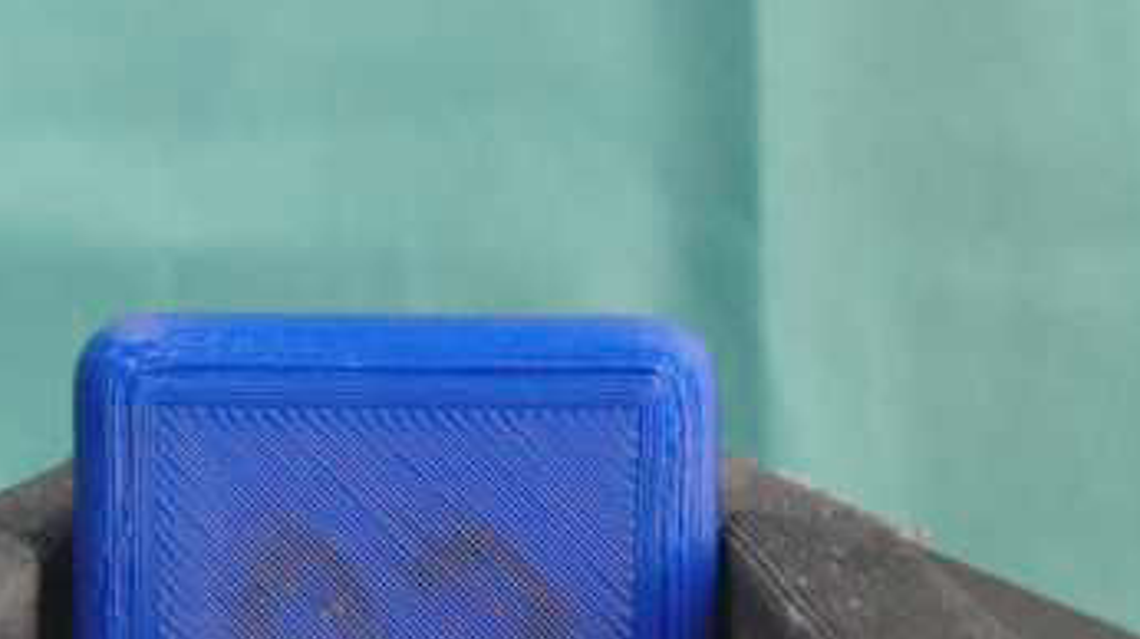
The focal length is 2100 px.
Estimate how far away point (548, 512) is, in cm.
13.6
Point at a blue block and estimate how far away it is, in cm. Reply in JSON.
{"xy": [400, 558], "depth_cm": 13.7}
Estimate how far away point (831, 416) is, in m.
0.38
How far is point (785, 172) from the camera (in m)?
0.38
